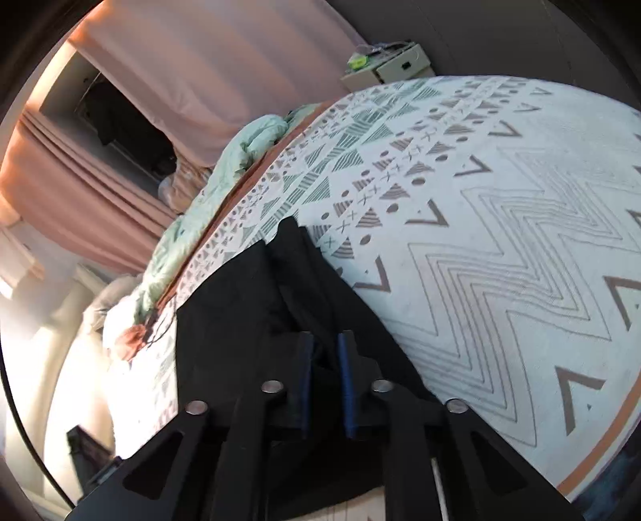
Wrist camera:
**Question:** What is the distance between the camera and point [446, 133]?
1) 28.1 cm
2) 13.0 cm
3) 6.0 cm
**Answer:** 1

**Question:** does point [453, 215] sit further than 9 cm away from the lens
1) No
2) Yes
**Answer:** 2

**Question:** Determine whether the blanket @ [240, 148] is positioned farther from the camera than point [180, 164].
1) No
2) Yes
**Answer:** 1

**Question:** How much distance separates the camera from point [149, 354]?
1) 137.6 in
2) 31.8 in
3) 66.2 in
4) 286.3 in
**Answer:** 2

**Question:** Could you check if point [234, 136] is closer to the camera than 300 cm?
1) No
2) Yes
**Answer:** 2

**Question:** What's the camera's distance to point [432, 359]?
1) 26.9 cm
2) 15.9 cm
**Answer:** 2

